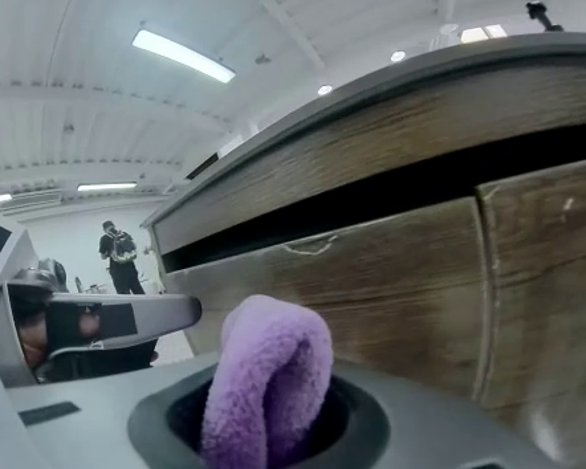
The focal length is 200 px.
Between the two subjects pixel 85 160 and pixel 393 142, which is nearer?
pixel 393 142

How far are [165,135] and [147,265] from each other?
2.85 meters

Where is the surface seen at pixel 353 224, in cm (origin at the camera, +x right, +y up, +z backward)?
(4.6, 0.8, -15.3)

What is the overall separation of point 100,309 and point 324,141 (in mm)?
187

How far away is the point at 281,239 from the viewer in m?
0.18

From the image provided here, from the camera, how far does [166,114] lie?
2.25 metres

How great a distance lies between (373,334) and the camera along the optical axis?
0.492 feet

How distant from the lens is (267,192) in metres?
0.17

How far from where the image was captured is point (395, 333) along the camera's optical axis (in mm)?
142

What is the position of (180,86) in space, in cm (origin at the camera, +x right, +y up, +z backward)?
(-138.8, 199.2, -207.2)

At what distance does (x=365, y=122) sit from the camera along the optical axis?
0.421 ft

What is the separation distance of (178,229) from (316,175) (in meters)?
0.19

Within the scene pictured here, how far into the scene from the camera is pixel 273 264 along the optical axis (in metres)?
0.18

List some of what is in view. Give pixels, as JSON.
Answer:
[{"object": "folded purple cloth", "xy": [265, 407]}]

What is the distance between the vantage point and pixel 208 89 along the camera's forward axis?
235.3cm

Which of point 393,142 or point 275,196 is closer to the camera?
point 393,142

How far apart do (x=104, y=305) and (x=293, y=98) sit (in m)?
3.44

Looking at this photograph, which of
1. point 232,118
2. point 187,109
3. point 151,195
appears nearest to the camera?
point 187,109
